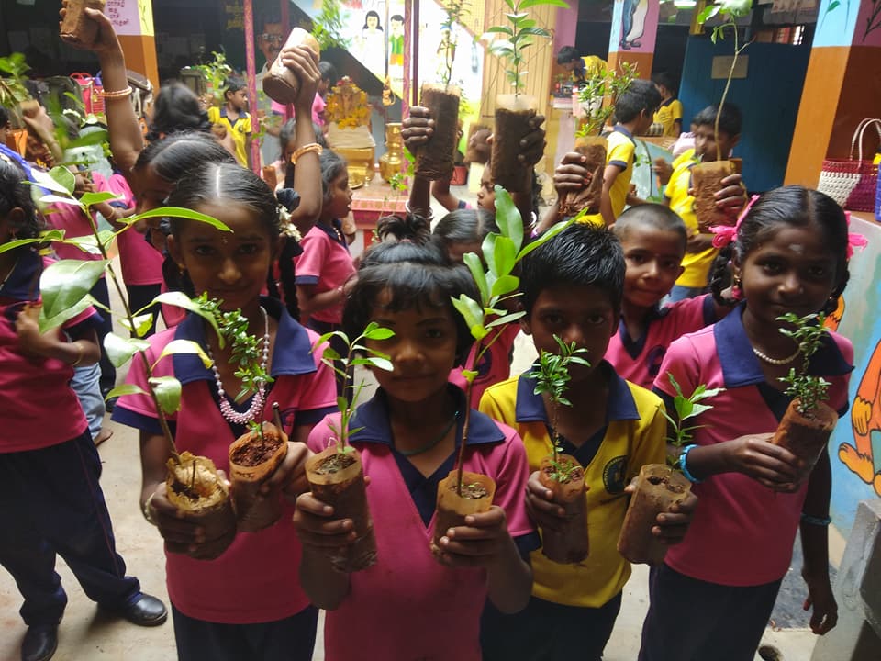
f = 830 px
What's the grasp width for the black shoe @ [144, 611] (inches)?
Answer:
2.6 inches
What would you say the width of the pink polo shirt @ [212, 442] is (inches)?
Answer:
12.4 inches
If you measured the potted plant @ [484, 334] with a tape, what would you get along its longest side (inches)?
Answer:
17.0 inches
Next: overall length of the pink polo shirt @ [212, 442]. Give it in inches.
Answer:
18.4 inches
